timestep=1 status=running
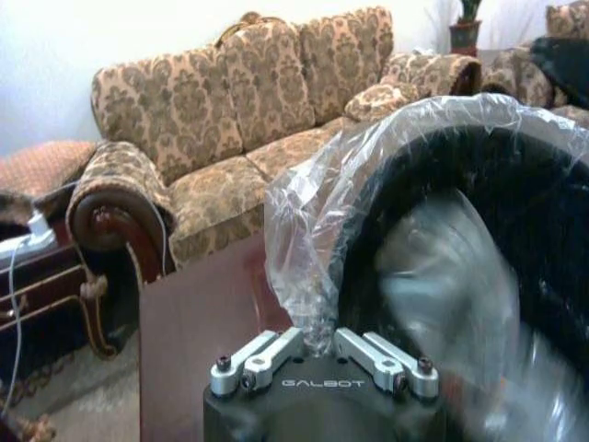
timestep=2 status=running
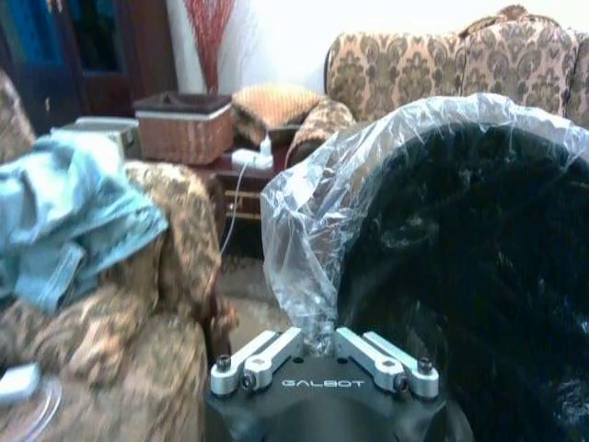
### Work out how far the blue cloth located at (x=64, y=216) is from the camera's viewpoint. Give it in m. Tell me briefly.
0.70 meters.

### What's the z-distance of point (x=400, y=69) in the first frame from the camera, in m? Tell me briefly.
I'd say 2.11 meters.

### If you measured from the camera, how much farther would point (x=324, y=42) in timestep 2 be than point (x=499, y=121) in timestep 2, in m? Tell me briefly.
It's 1.74 meters deeper.

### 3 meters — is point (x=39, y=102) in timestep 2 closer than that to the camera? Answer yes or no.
yes

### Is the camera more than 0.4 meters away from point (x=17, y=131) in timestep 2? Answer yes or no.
yes

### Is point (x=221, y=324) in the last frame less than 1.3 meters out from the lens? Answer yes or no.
yes

